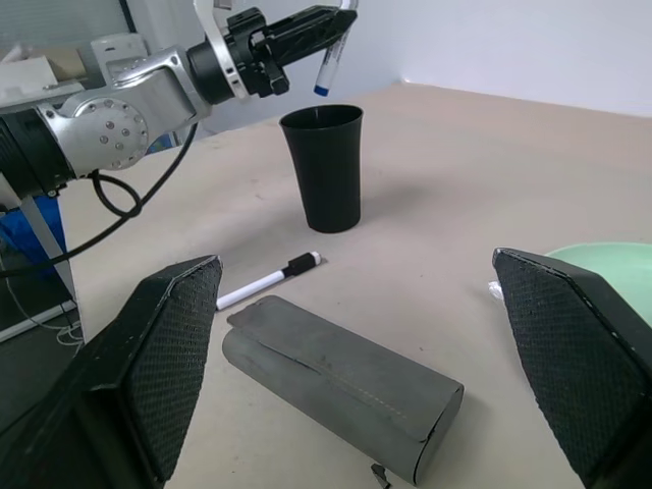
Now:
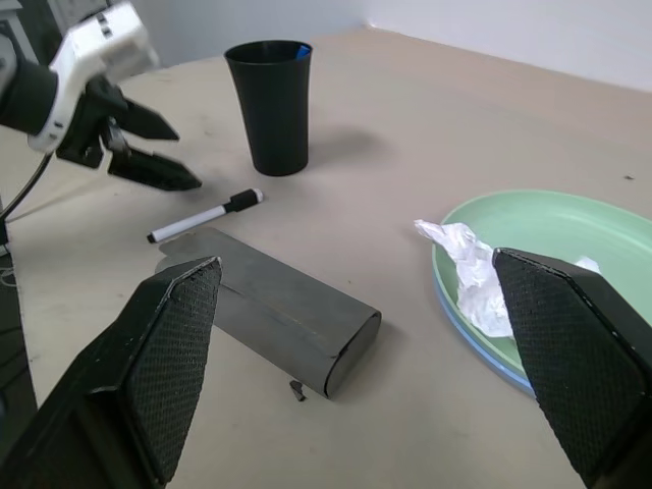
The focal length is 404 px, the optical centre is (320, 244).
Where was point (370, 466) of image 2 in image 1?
out of view
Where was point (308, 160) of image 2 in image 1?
[360, 215]
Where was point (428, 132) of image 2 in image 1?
[480, 182]
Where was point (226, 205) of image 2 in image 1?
[285, 269]
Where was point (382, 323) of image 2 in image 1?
[464, 396]
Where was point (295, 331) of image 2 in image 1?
[378, 412]
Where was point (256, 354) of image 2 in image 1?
[332, 433]
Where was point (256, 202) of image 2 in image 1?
[314, 265]
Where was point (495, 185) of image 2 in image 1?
[562, 235]
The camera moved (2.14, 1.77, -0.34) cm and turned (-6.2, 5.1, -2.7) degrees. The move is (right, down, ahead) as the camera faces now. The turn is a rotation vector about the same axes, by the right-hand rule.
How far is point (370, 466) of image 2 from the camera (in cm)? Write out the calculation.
In image 1: out of view, so can't triangulate
Depth ~ 20.1 cm
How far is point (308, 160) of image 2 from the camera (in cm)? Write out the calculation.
In image 1: (360, 215)
Lens distortion: small
Without the rotation = (360, 215) rotated by (6.2, -5.1, 2.7) degrees = (327, 172)
Disparity in x = 327 - 308 = 19 px
Pixels from centre = 327 - 320 = 7 px
Depth = (focal length * move right - pixels from centre * move ahead) / disparity = (404 * 2.14 - 7 * (-0.34)) / 19 = (864.56 - (-2.38)) / 19 = 866.94 / 19 = 45.6 cm
